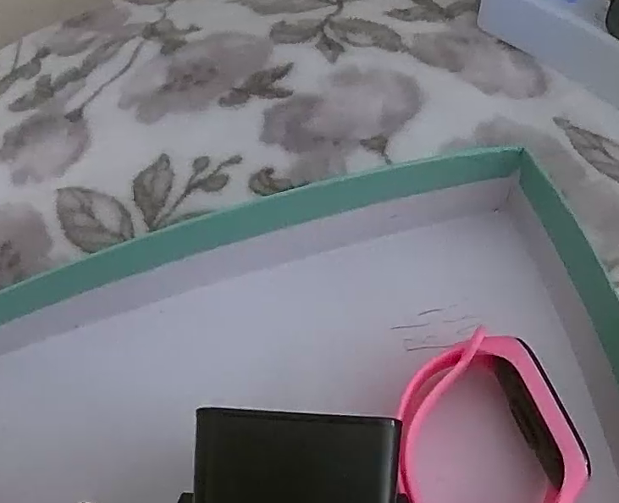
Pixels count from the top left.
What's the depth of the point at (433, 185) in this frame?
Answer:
6.4 in.
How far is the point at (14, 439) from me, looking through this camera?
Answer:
6.0 in.
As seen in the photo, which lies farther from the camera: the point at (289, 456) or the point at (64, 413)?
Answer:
The point at (64, 413).
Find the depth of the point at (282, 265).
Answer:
6.8 in.
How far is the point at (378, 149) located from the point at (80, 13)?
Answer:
9.8 in.
